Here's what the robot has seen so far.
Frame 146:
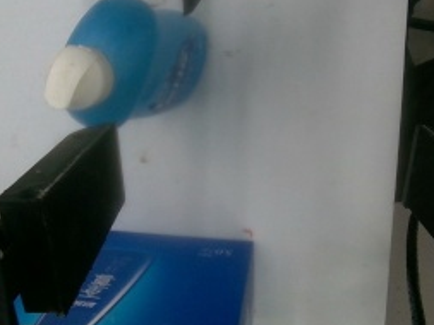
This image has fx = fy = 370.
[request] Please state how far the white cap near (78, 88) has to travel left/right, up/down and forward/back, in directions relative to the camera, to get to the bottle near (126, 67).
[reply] 19mm right, then 14mm up, then 21mm forward
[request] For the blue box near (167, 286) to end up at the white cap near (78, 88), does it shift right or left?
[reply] left
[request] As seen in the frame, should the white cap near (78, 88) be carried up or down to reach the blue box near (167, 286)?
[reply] down
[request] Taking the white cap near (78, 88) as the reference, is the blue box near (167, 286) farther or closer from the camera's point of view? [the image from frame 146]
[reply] farther
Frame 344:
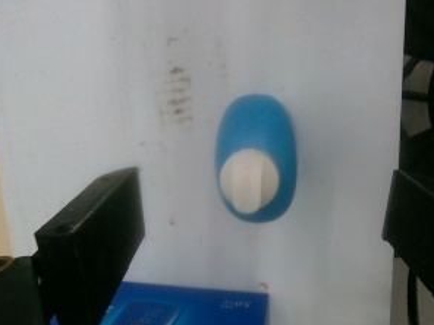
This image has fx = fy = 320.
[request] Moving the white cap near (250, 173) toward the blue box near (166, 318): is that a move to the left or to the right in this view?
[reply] left
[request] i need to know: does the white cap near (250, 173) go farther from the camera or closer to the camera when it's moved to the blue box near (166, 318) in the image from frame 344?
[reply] farther
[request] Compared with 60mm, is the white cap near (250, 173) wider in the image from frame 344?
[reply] nope
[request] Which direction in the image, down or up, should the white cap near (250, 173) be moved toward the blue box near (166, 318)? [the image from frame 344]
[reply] down
